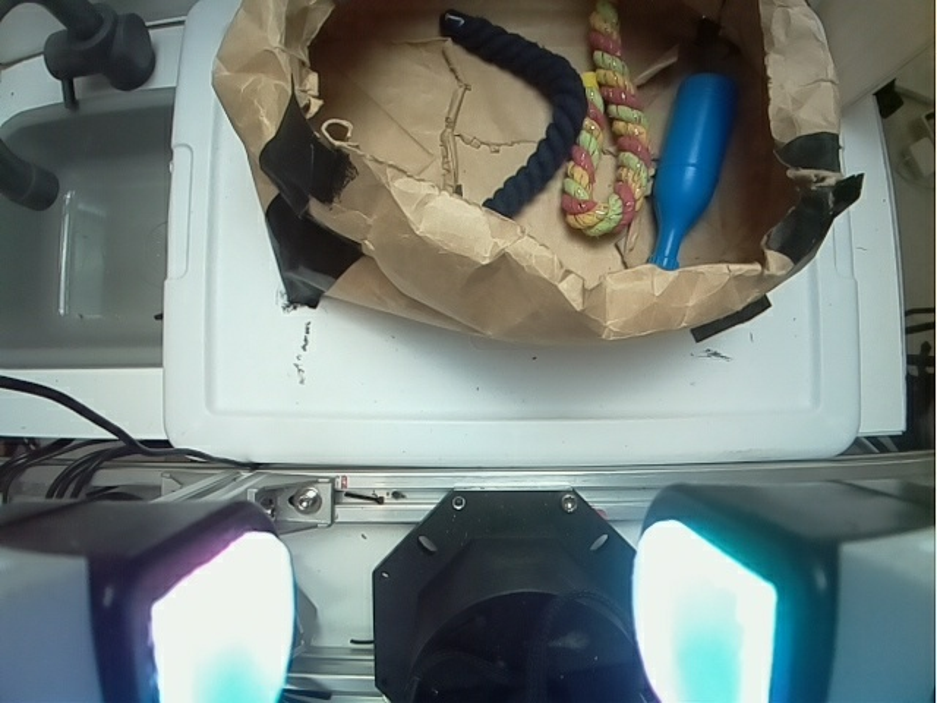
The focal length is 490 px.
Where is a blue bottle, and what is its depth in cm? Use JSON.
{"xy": [707, 95], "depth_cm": 24.9}
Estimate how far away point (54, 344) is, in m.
0.289
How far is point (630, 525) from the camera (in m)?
0.269
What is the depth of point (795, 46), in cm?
18.1
